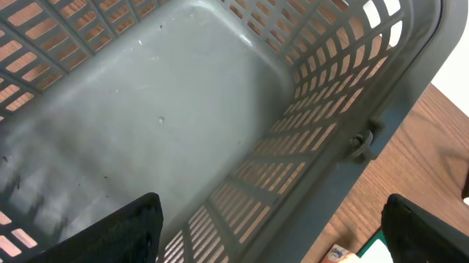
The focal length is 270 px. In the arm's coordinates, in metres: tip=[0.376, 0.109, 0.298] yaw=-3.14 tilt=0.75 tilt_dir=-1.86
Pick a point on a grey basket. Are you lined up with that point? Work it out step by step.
Grey basket: at (230, 110)
Spot straight below the gripper: (213, 190)
Offset right in the image ≈ 0.016 m
Offset up in the image ≈ 0.109 m
Image right, in the arm's axes = (cos(yaw), sin(yaw)) = (cos(-3.14), sin(-3.14)) = (-1.000, -0.002)
Image up, in the arm's axes = (-sin(yaw), cos(yaw)) = (0.002, -1.000)
Move = offset right × image right + offset up × image up = 0.016 × (-1.000, -0.002) + 0.109 × (0.002, -1.000) = (-0.016, -0.109) m
Goal = tip + move = (0.376, 0.109) + (-0.016, -0.109) = (0.360, 0.000) m
Distance to move = √((-0.016)² + (-0.109)²) = 0.110 m
Lined up (within 0.02 m)? 0.110 ≥ 0.02, so no
